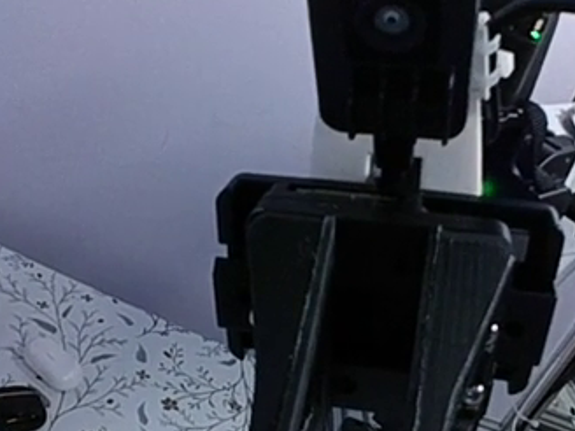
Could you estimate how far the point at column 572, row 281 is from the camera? 72.2 centimetres.
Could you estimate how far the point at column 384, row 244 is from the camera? 15.2 centimetres.
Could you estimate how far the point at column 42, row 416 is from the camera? 46.5 centimetres.
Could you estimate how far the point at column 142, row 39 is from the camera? 64.8 centimetres.
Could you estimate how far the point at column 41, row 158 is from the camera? 69.9 centimetres.
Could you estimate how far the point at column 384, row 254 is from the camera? 15.3 centimetres.
